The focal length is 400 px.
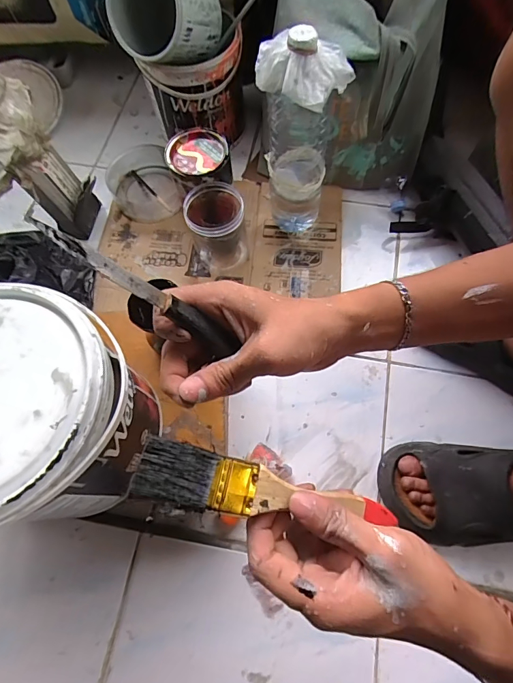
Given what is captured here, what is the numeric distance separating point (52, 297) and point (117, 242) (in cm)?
42.7

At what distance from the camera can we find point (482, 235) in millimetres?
615

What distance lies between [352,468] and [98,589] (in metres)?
0.36

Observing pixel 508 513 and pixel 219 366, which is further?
pixel 508 513

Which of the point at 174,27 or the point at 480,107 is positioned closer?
the point at 174,27

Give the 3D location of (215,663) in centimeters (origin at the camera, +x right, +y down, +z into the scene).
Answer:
(-4.5, 36.4, 47.8)

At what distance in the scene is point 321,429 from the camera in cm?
58.8

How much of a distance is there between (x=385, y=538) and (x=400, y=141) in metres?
0.65

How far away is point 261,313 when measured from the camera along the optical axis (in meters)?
0.25

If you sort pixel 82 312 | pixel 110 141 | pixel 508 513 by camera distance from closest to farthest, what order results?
pixel 82 312 → pixel 508 513 → pixel 110 141

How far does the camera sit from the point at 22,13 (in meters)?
0.74

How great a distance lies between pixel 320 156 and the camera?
572mm

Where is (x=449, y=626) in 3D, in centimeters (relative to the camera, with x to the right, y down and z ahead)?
(10.2, 14.9, 21.5)

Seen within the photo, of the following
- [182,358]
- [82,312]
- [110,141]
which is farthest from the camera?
[110,141]

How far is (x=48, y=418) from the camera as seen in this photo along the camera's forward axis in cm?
28.7

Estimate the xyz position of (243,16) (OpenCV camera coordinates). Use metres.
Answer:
(-0.022, -0.588, 0.690)

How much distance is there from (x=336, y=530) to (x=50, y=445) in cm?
19.5

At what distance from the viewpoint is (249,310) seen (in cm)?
25.4

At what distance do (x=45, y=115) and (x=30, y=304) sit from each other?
0.69 meters

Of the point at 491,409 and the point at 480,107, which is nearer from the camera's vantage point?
the point at 491,409

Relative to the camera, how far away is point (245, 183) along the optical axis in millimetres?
752

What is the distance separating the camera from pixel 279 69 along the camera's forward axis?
44.0 cm

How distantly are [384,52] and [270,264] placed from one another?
13.45 inches
